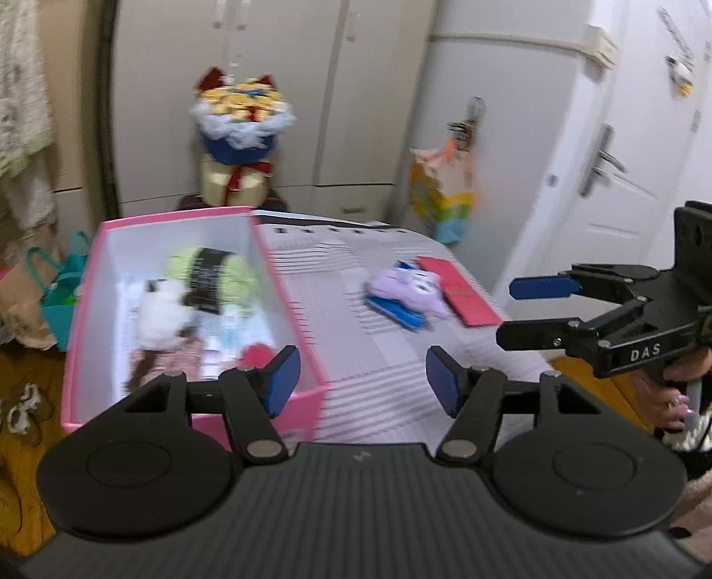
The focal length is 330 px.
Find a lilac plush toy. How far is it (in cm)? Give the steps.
Position in the image: (416, 288)
Edges: (372, 280), (441, 296)
Size in pixels = sqrt((441 - 372)**2 + (296 - 280)**2) = 71 px
True size ~ 9.7 cm
Distance = focal length * true size / size in pixels = 330 * 9.7 / 71 = 45.1 cm
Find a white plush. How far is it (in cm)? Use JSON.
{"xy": [164, 314], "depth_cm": 29.6}
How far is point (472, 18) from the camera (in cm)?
80.5
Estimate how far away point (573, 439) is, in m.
0.053
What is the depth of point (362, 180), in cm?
125.2
